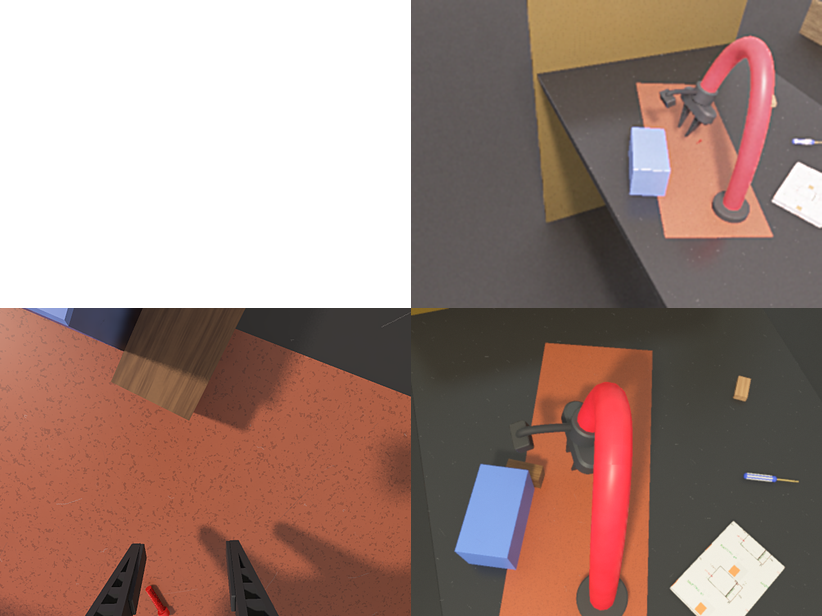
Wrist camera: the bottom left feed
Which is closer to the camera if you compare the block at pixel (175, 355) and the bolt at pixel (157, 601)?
Pretty sure it's the block.
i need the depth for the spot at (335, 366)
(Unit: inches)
Roughly 6.3 in.
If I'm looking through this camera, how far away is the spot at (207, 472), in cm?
Roughly 16.7 cm from the viewpoint.
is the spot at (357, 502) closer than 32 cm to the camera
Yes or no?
Yes.
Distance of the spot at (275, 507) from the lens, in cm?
About 17.6 cm.
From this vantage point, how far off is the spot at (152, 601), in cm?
18.0 cm from the camera.
